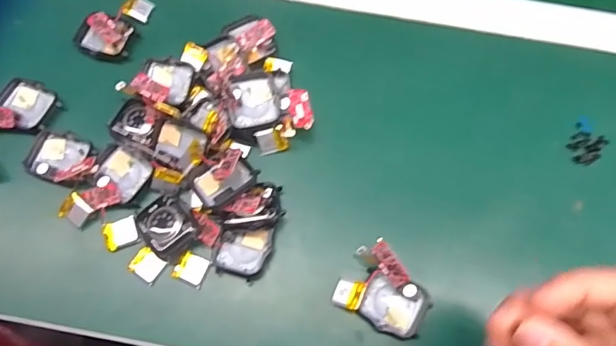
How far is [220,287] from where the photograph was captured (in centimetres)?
32.2

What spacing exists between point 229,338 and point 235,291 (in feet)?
0.104

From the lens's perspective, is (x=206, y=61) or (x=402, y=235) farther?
(x=402, y=235)

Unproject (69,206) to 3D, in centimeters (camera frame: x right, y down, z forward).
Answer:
(-17.0, 2.4, 32.8)

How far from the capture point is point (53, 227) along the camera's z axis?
0.330 meters

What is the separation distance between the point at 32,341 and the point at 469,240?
33.46 inches

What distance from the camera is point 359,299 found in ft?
1.009

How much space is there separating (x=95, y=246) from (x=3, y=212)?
3.04 inches

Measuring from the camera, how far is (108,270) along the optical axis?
0.324 m

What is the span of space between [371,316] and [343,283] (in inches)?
1.13

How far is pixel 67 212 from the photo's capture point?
32.8cm

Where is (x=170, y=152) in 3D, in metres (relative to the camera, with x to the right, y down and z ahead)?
(-0.102, -0.015, 0.341)

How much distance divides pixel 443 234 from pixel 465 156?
14.3 centimetres

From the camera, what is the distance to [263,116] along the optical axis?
345mm

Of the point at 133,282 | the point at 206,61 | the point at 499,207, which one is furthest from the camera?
the point at 499,207

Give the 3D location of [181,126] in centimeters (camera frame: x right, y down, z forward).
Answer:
(-9.3, -3.4, 33.9)

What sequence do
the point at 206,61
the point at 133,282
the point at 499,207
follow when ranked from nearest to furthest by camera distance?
the point at 133,282
the point at 206,61
the point at 499,207

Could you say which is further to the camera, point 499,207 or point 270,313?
point 499,207

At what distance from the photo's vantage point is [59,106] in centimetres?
35.7

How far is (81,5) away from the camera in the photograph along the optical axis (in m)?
0.403

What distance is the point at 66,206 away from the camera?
1.073ft

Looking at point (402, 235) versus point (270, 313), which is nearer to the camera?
point (270, 313)

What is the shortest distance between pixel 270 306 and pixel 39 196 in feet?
0.611
